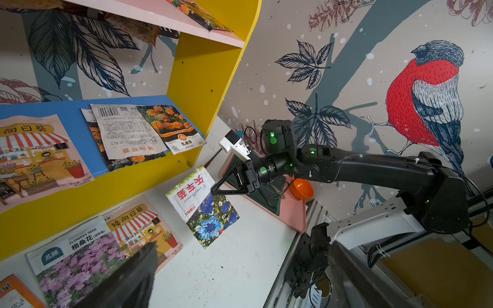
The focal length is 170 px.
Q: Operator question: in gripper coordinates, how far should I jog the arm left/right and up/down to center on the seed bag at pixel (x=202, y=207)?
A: Left: 9.2 cm and down: 19.9 cm
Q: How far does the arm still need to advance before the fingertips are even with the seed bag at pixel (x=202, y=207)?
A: 23.4 cm
